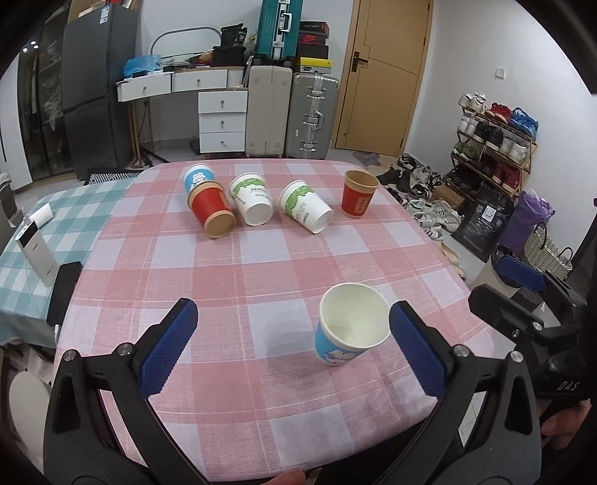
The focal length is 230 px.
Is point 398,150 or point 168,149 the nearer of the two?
point 168,149

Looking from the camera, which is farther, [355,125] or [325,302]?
[355,125]

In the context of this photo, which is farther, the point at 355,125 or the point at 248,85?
the point at 355,125

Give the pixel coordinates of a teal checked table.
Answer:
(76, 211)

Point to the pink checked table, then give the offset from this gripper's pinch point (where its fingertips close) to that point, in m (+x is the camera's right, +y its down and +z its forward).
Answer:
[261, 262], offset (-0.048, 0.007, 0.220)

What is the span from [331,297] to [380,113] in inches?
100.24

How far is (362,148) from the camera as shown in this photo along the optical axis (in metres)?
2.38

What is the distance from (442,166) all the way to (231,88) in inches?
84.36

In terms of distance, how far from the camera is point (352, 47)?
160.9 cm

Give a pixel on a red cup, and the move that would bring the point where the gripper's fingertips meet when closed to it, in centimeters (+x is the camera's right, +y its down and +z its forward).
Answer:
(212, 211), offset (-12.8, -7.2, 21.9)

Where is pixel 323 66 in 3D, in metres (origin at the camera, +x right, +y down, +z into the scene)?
(0.237, -1.308, 1.417)

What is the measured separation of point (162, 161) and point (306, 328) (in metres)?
1.91

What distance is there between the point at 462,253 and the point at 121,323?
1635 mm

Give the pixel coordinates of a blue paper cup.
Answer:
[348,331]

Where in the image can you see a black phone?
(63,291)

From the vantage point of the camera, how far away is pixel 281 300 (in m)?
0.30

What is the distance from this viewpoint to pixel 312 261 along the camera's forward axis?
1.198 ft

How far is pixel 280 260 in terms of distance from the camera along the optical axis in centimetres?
35.8

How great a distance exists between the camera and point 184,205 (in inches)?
17.37

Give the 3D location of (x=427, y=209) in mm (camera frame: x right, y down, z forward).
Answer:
(855, -164, 1278)

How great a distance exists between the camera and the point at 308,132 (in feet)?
5.29

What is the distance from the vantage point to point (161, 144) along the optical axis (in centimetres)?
182.0

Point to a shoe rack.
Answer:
(493, 141)
